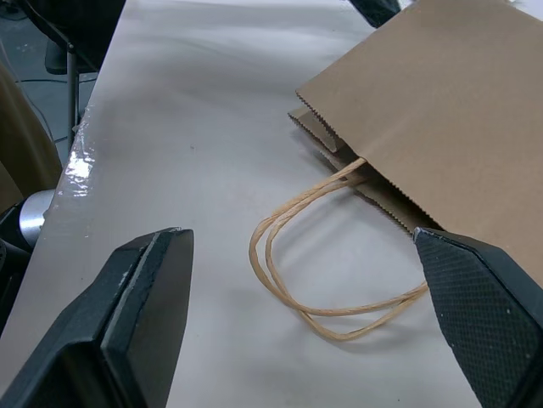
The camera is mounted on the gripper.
Prompt: Find any handles and give the pixel.
Response: (290, 300)

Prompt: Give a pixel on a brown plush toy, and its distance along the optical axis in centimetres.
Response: I can't see the brown plush toy here.

Prompt: Which object lies further away from the lens, the surface at (334, 273) or the surface at (178, 242)?
Response: the surface at (334, 273)

Prompt: Of the surface at (300, 392) and the surface at (181, 327), which one is farther from the camera?
Response: the surface at (300, 392)

